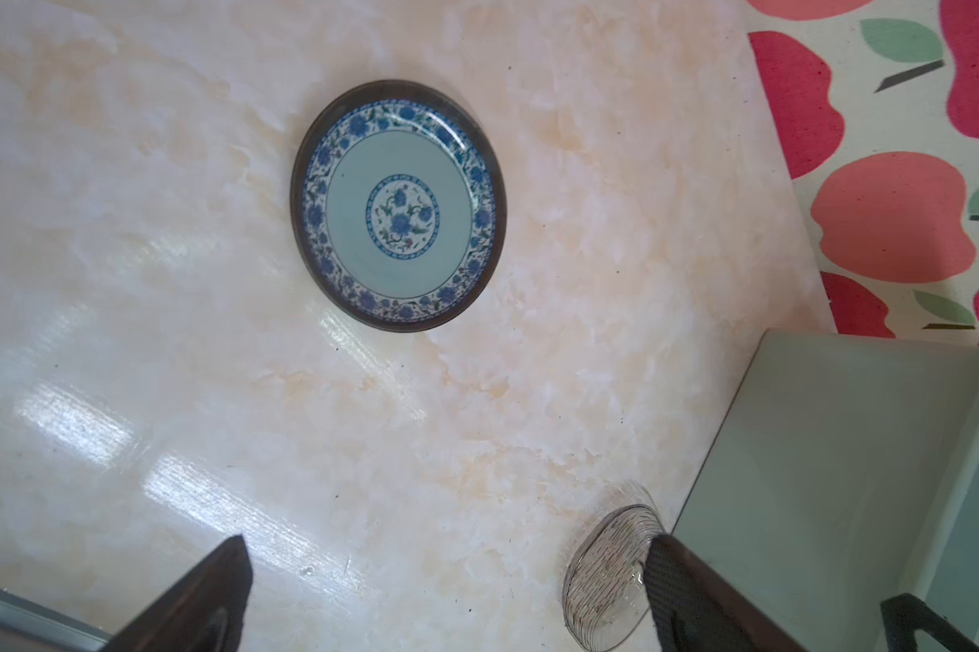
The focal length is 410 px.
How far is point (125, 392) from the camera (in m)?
0.232
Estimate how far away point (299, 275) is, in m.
0.265
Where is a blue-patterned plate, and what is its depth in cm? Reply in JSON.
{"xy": [396, 193], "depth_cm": 28.1}
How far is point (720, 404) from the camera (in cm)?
49.7
